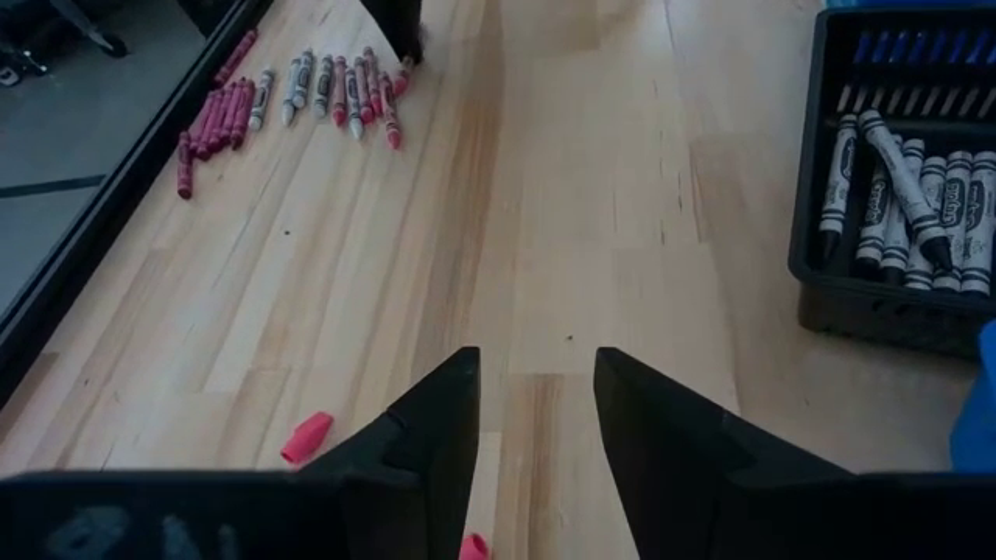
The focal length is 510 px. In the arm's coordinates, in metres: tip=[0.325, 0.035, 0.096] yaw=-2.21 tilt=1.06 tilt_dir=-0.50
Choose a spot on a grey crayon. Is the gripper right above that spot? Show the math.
Grey crayon: at (936, 193)
Spot straight below the gripper: (595, 506)
Offset right in the image ~ 0.158 m
Offset up in the image ~ 0.110 m
Image right, in the arm's axes = (cos(yaw), sin(yaw)) = (cos(-2.21), sin(-2.21)) = (-0.597, -0.803)
Image up, in the arm's axes = (-sin(yaw), cos(yaw)) = (0.803, -0.597)
Move = offset right * image right + offset up * image up = 0.158 * (-0.597, -0.803) + 0.110 * (0.803, -0.597) = (-0.006, -0.193) m
Target = tip + move = (0.325, 0.035) + (-0.006, -0.193) = (0.319, -0.158) m
Length of the move = sqrt((-0.006)**2 + (-0.193)**2) = 0.193 m
Lined up (within 0.02 m)? 0.193 >= 0.02, so no
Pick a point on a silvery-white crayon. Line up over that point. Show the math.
Silvery-white crayon: at (928, 232)
Spot straight below the gripper: (595, 506)
Offset right in the image ~ 0.142 m
Offset up in the image ~ 0.086 m
Image right, in the arm's axes = (cos(yaw), sin(yaw)) = (cos(-2.21), sin(-2.21)) = (-0.597, -0.803)
Image up, in the arm's axes = (-sin(yaw), cos(yaw)) = (0.803, -0.597)
Move = offset right * image right + offset up * image up = 0.142 * (-0.597, -0.803) + 0.086 * (0.803, -0.597) = (-0.016, -0.165) m
Target = tip + move = (0.325, 0.035) + (-0.016, -0.165) = (0.309, -0.130) m
Length of the move = sqrt((-0.016)**2 + (-0.165)**2) = 0.166 m
Lined up to begin with (within 0.02 m)? 0.166 >= 0.02, so no
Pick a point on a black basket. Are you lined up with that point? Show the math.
Black basket: at (931, 321)
Spot straight below the gripper: (595, 506)
Offset right in the image ~ 0.116 m
Offset up in the image ~ 0.039 m
Image right, in the arm's axes = (cos(yaw), sin(yaw)) = (cos(-2.21), sin(-2.21)) = (-0.597, -0.803)
Image up, in the arm's axes = (-sin(yaw), cos(yaw)) = (0.803, -0.597)
Move = offset right * image right + offset up * image up = 0.116 * (-0.597, -0.803) + 0.039 * (0.803, -0.597) = (-0.038, -0.116) m
Target = tip + move = (0.325, 0.035) + (-0.038, -0.116) = (0.287, -0.081) m
Length of the move = sqrt((-0.038)**2 + (-0.116)**2) = 0.122 m
Lined up (within 0.02 m)? 0.122 >= 0.02, so no
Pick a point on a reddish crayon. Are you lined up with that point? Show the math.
Reddish crayon: at (392, 126)
Spot straight below the gripper: (595, 506)
Offset right in the image ~ -0.107 m
Offset up in the image ~ 0.247 m
Image right, in the arm's axes = (cos(yaw), sin(yaw)) = (cos(-2.21), sin(-2.21)) = (-0.597, -0.803)
Image up, in the arm's axes = (-sin(yaw), cos(yaw)) = (0.803, -0.597)
Move = offset right * image right + offset up * image up = -0.107 * (-0.597, -0.803) + 0.247 * (0.803, -0.597) = (0.262, -0.062) m
Target = tip + move = (0.325, 0.035) + (0.262, -0.062) = (0.587, -0.027) m
Length of the move = sqrt(0.262**2 + (-0.062)**2) = 0.269 m
Lined up (within 0.02 m)? 0.269 >= 0.02, so no
